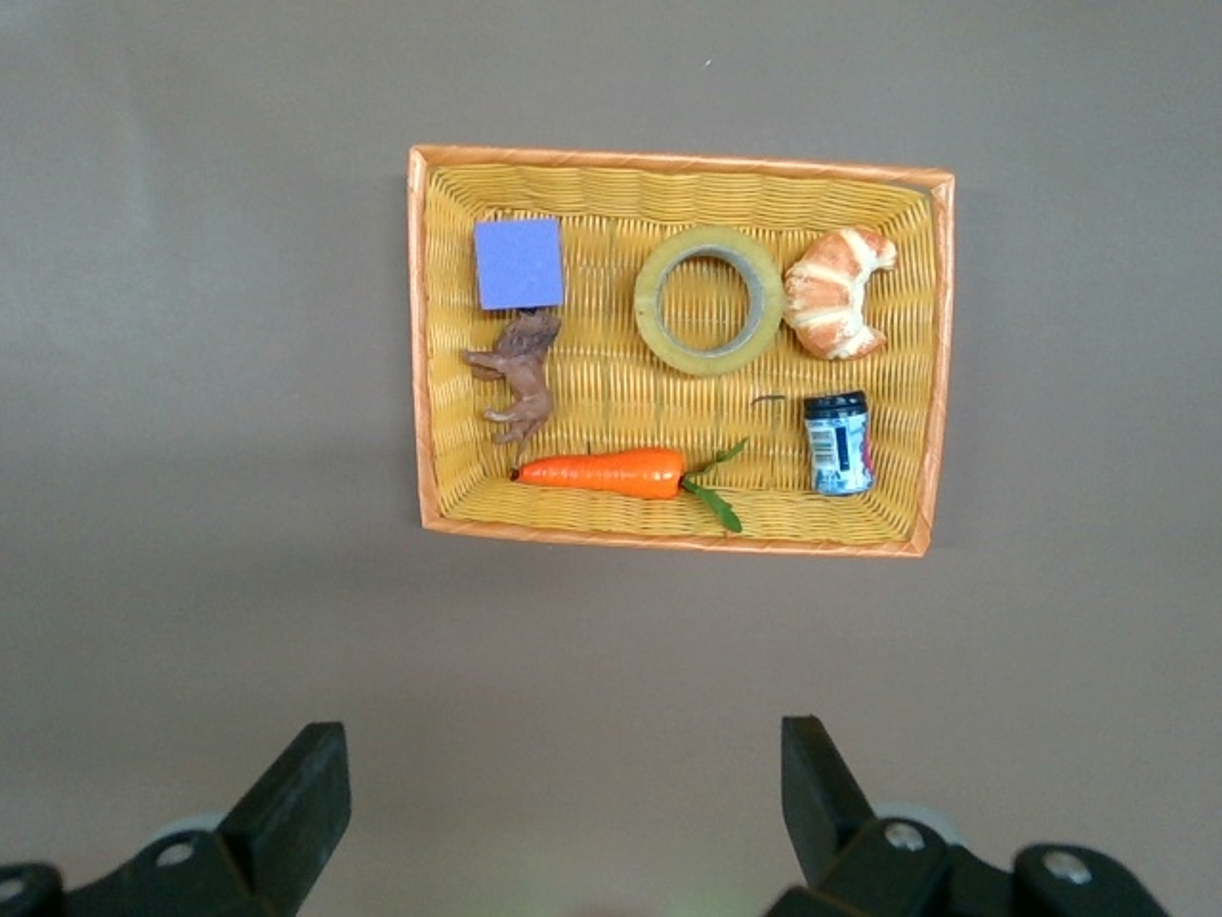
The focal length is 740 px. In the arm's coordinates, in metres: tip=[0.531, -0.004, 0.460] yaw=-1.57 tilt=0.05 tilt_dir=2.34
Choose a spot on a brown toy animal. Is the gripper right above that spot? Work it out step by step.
Brown toy animal: at (520, 354)
Going straight down, the gripper lands at: (617, 452)
Gap right in the image ≈ -0.073 m
Gap up in the image ≈ 0.080 m
Image right, in the arm's axes = (cos(yaw), sin(yaw)) = (cos(-1.57), sin(-1.57)) = (0.001, -1.000)
Image up, in the arm's axes = (-sin(yaw), cos(yaw)) = (1.000, 0.001)
Move = gap right × image right + gap up × image up = -0.073 × (0.001, -1.000) + 0.080 × (1.000, 0.001) = (0.080, 0.073) m
Target = tip + move = (0.531, -0.004) + (0.080, 0.073) = (0.611, 0.069) m
Distance to move = √(0.080² + 0.073²) = 0.108 m
Lined up (within 0.02 m)? 0.108 ≥ 0.02, so no
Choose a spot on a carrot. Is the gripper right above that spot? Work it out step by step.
Carrot: at (646, 472)
Going straight down, the gripper lands at: (617, 452)
Gap right in the image ≈ 0.024 m
Gap up in the image ≈ -0.014 m
Image right, in the arm's axes = (cos(yaw), sin(yaw)) = (cos(-1.57), sin(-1.57)) = (0.001, -1.000)
Image up, in the arm's axes = (-sin(yaw), cos(yaw)) = (1.000, 0.001)
Move = gap right × image right + gap up × image up = 0.024 × (0.001, -1.000) + (-0.014) × (1.000, 0.001) = (-0.014, -0.024) m
Target = tip + move = (0.531, -0.004) + (-0.014, -0.024) = (0.517, -0.028) m
Distance to move = √((-0.014)² + (-0.024)²) = 0.028 m
Lined up (within 0.02 m)? 0.028 ≥ 0.02, so no
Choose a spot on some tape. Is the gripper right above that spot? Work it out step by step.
Tape: at (722, 243)
Going straight down, the gripper lands at: (617, 452)
Gap right in the image ≈ 0.080 m
Gap up in the image ≈ 0.159 m
Image right, in the arm's axes = (cos(yaw), sin(yaw)) = (cos(-1.57), sin(-1.57)) = (0.001, -1.000)
Image up, in the arm's axes = (-sin(yaw), cos(yaw)) = (1.000, 0.001)
Move = gap right × image right + gap up × image up = 0.080 × (0.001, -1.000) + 0.159 × (1.000, 0.001) = (0.159, -0.080) m
Target = tip + move = (0.531, -0.004) + (0.159, -0.080) = (0.690, -0.084) m
Distance to move = √(0.159² + (-0.080)²) = 0.178 m
Lined up (within 0.02 m)? 0.178 ≥ 0.02, so no
